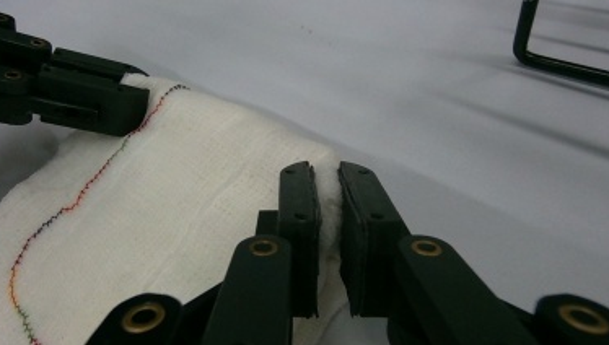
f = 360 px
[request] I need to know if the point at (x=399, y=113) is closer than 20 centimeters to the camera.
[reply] Yes.
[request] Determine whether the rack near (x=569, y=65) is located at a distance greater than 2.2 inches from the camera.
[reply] Yes.
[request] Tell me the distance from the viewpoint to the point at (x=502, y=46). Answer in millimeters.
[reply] That's 134 millimeters.
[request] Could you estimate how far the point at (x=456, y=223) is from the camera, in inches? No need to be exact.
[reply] Somewhere near 4 inches.
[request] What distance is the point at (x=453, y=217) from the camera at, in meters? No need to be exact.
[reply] The point at (x=453, y=217) sits about 0.11 meters away.
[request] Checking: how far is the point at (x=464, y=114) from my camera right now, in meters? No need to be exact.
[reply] About 0.12 meters from the camera.
